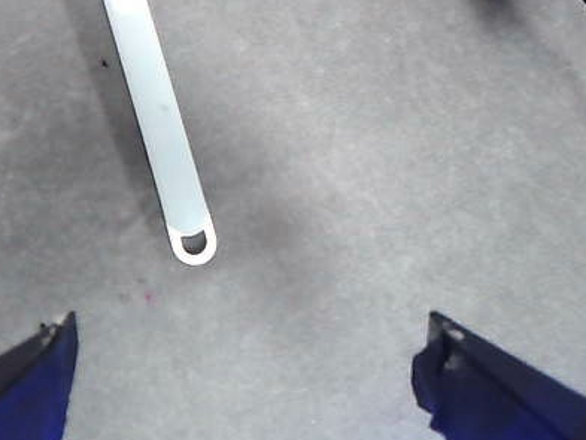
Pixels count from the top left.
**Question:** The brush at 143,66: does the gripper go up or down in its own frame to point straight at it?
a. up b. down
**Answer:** a

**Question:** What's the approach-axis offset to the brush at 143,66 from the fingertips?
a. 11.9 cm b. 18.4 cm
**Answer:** b

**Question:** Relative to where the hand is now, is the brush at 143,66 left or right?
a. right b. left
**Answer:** b

